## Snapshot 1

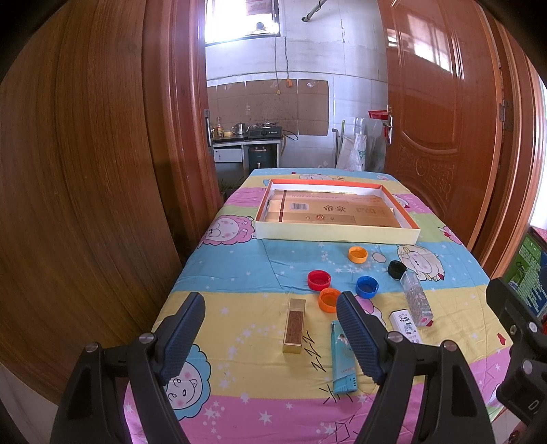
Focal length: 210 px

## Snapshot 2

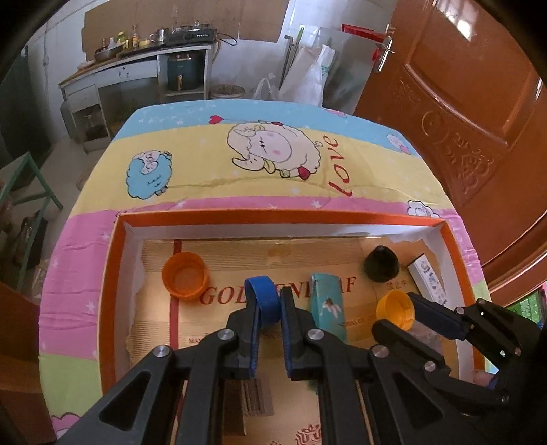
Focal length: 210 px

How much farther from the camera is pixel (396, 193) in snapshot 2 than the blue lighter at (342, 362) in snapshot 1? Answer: 0.069 meters
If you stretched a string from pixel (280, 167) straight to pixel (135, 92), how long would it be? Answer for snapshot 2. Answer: 1.730 meters
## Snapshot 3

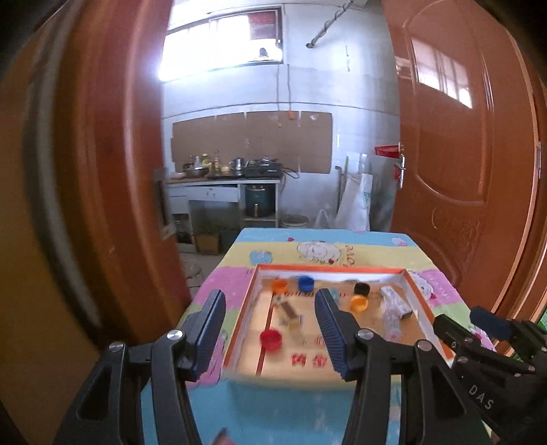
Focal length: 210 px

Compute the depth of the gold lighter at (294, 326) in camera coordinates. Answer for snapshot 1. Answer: 0.194 meters
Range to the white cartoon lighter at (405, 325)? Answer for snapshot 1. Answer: 0.185 meters
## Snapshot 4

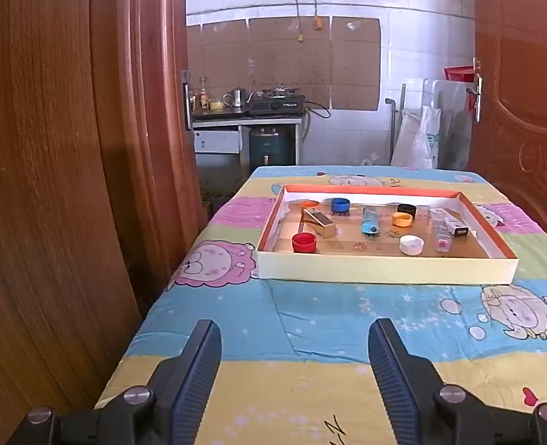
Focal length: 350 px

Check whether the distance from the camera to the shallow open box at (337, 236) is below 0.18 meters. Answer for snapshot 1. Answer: no
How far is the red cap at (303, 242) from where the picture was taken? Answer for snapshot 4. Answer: 0.436 meters
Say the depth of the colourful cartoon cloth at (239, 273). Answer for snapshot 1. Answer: 0.285 meters
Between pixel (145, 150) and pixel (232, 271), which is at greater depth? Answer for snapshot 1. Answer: pixel (232, 271)
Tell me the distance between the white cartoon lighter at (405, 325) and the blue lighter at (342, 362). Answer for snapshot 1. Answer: 0.088 meters
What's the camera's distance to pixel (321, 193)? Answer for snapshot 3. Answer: 2.127 meters
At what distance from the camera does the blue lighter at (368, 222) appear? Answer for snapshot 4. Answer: 0.457 meters
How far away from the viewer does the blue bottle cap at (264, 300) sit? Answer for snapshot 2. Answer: 0.106 meters
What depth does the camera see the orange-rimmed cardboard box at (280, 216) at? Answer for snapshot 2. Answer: 0.138 meters
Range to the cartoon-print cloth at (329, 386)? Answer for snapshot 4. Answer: 0.236 meters
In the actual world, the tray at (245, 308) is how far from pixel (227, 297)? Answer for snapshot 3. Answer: 0.069 meters
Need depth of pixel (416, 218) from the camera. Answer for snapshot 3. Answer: 0.835 meters
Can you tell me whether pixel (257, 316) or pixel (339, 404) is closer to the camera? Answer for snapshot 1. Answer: pixel (339, 404)
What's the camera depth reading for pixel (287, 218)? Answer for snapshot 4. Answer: 0.519 meters
